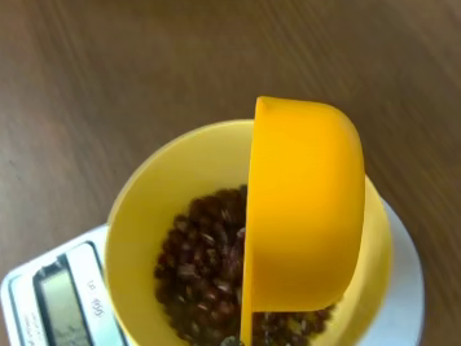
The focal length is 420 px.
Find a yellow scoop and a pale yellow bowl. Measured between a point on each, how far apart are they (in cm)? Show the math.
Yellow scoop: pixel (306, 178), depth ≈ 10.3 cm
Pale yellow bowl: pixel (197, 166), depth ≈ 21.2 cm
Offset in the image plane ≈ 4.3 cm
Depth offset = 21.2 - 10.3 = 10.9 cm
Straight-line distance = sqrt(offset in the image plane^2 + depth offset^2) = sqrt(4.3^2 + 10.9^2) = 11.7 cm
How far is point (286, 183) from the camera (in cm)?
10.2
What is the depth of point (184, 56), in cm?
33.3
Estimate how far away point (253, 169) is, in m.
0.102
